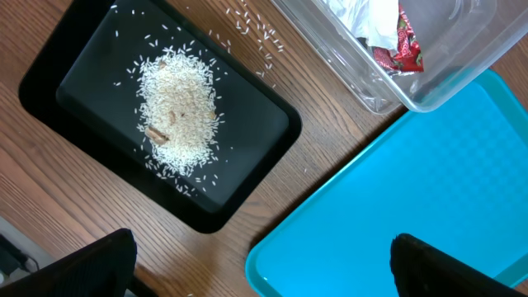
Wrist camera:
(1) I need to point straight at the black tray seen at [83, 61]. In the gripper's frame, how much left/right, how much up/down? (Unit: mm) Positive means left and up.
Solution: (217, 27)
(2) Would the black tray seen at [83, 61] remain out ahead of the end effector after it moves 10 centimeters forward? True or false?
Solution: true
